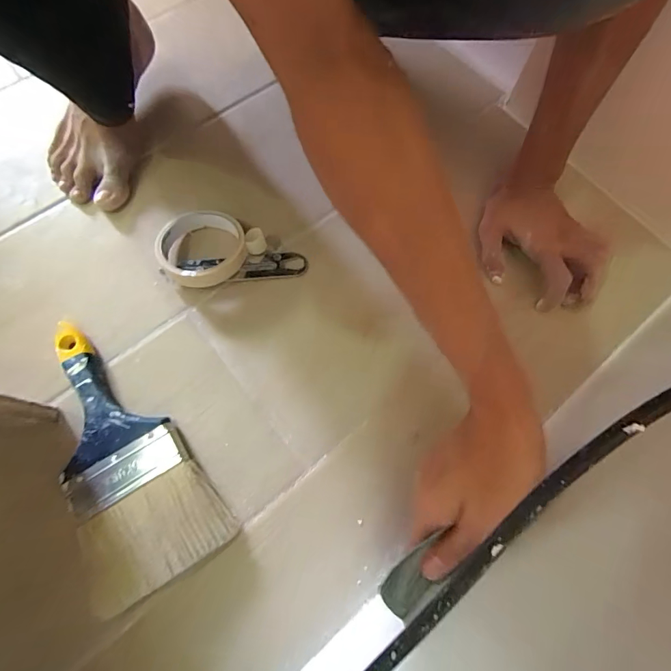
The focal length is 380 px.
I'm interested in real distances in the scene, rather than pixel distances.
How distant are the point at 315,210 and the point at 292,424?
238 millimetres

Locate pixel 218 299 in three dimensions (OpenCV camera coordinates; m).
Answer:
(-0.120, -0.037, 0.394)

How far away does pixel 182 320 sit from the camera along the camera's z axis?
0.389 meters

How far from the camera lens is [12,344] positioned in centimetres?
38.0

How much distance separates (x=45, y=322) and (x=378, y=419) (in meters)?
0.347

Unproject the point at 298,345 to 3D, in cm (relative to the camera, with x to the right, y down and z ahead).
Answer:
(-3.8, 1.0, 39.1)

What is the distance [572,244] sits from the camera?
1.252 ft

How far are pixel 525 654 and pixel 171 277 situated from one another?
39.8 centimetres

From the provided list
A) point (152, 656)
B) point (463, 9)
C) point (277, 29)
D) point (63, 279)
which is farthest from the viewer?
point (63, 279)

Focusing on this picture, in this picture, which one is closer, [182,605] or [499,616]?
[499,616]

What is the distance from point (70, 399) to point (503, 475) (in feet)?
1.231

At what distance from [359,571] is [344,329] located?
21.5cm

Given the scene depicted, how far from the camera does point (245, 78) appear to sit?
0.499 meters

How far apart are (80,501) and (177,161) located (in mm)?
386

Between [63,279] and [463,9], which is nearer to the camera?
[463,9]

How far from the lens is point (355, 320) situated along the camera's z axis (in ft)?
1.295

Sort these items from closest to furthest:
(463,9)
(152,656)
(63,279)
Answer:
(463,9) → (152,656) → (63,279)

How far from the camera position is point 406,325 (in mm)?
377

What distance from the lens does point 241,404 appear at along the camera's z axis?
36.3 cm

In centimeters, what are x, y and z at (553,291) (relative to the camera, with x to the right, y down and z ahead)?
(21.5, -4.4, 37.9)

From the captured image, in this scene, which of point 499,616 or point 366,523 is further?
point 366,523

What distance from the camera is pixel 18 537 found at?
352 mm

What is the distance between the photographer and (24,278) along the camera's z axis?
1.333ft
